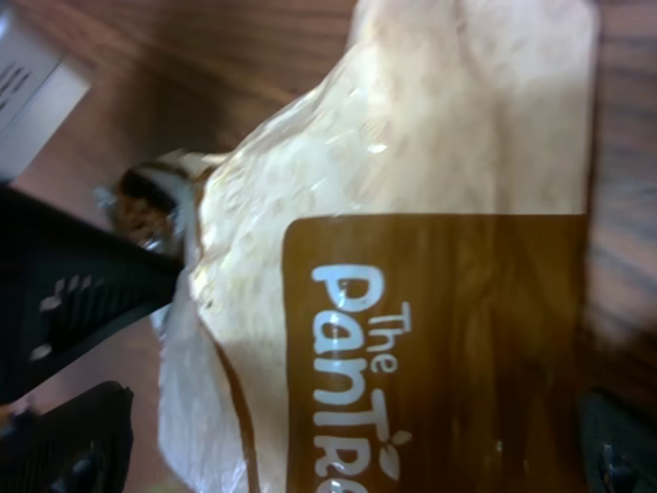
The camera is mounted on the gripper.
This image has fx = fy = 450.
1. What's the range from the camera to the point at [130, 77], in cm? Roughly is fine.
roughly 22 centimetres
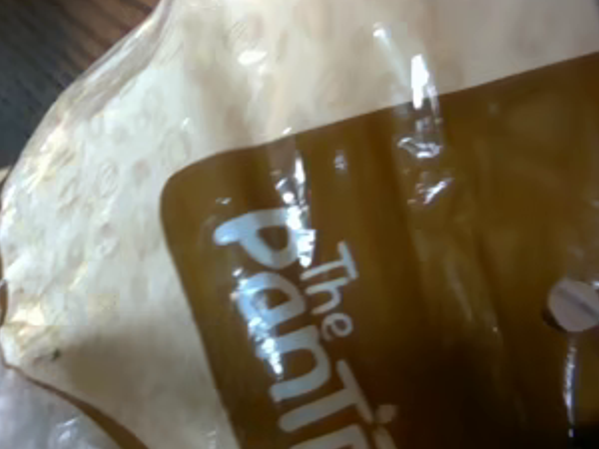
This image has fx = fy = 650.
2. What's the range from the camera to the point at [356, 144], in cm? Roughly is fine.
roughly 10 centimetres
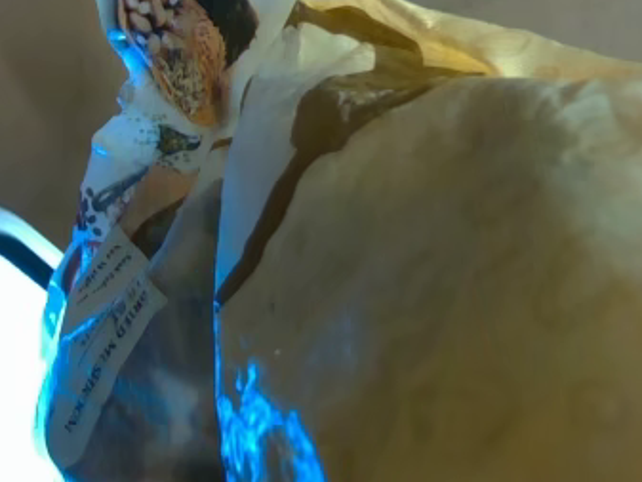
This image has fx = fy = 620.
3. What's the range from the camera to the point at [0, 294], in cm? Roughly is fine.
roughly 17 centimetres
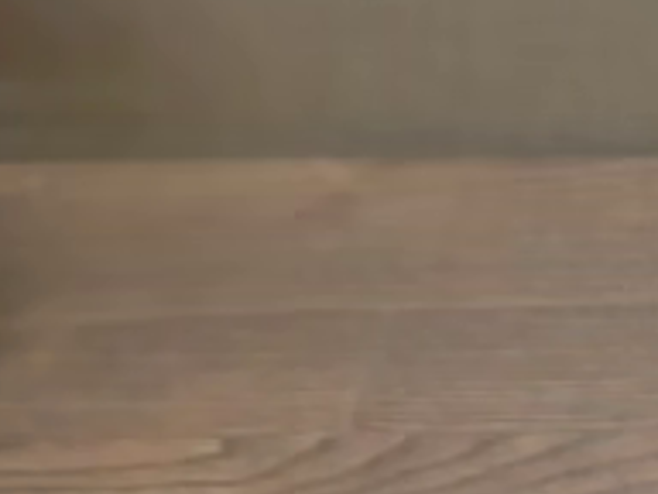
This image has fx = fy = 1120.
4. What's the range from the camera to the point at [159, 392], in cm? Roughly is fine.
roughly 44 centimetres
